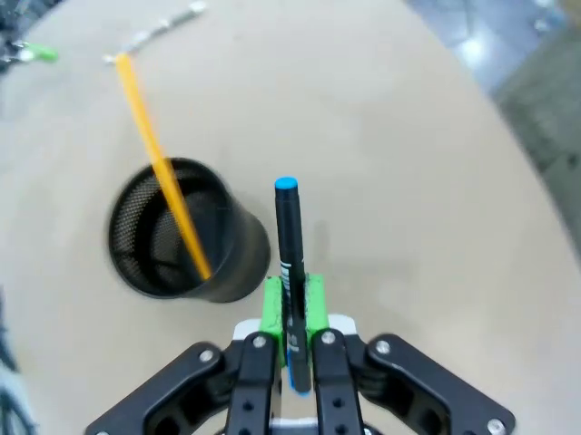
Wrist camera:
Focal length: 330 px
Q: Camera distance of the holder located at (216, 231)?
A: 25.4 cm or so.
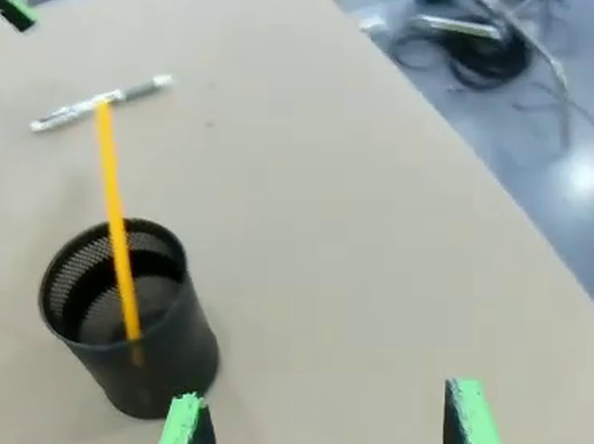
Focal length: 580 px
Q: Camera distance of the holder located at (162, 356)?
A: 29.1 cm or so.
